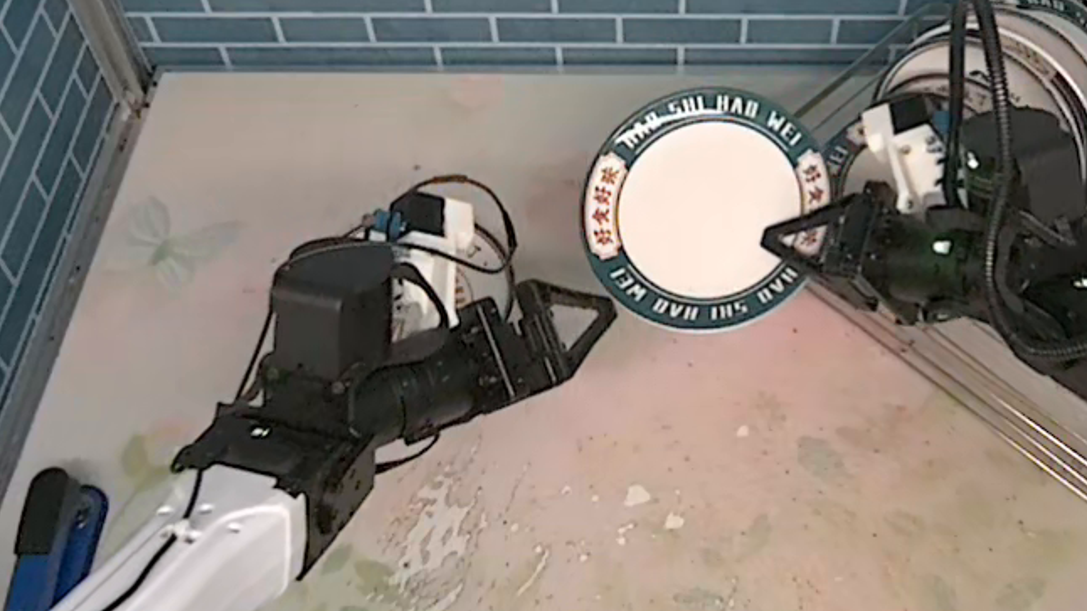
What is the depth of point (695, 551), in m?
0.924
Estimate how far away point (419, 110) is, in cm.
122.3
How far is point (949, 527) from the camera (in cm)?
93.9
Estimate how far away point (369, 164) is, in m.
1.169
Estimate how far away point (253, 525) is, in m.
0.573
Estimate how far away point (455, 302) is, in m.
0.761
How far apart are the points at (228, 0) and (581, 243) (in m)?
0.547
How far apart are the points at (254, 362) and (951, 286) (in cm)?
40.9
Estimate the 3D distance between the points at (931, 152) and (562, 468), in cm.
38.4
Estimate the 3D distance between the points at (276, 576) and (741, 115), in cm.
45.0
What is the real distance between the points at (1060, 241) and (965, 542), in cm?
32.6
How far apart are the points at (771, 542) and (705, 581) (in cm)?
5.7
